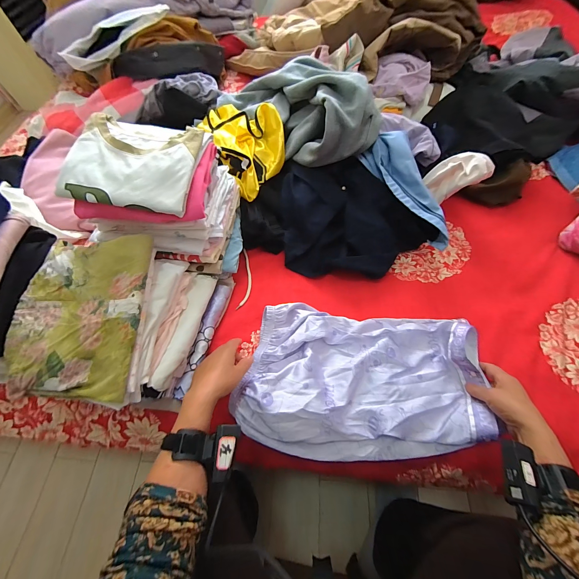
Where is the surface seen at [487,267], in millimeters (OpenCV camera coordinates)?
(456, -50, 608)

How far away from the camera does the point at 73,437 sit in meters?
0.543

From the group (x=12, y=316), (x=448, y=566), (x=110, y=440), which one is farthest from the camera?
(x=110, y=440)

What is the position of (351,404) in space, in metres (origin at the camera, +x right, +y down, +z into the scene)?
(0.116, 0.214, 0.491)

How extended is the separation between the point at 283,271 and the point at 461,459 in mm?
499

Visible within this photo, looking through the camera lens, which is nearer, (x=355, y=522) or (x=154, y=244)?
(x=154, y=244)

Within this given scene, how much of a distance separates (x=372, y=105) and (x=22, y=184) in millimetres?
901

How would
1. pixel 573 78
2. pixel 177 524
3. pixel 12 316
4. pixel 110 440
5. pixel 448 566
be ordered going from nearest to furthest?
pixel 177 524 → pixel 448 566 → pixel 12 316 → pixel 110 440 → pixel 573 78

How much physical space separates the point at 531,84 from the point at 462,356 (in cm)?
75.8

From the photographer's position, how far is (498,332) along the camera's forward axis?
55.1 centimetres

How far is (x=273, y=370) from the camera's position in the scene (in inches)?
20.65

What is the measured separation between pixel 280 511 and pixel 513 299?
772mm

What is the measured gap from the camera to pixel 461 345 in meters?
0.481

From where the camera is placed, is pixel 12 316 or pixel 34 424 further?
pixel 34 424

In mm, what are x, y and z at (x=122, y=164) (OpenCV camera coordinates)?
(-277, -206, 436)

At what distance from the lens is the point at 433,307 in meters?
0.595

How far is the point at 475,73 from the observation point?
847 mm

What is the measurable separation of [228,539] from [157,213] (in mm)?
521

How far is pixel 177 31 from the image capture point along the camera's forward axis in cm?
88.1

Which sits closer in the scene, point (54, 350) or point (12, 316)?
point (54, 350)

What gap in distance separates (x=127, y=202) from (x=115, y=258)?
0.094 metres

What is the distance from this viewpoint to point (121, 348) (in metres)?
0.399

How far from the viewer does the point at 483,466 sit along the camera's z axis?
0.451m
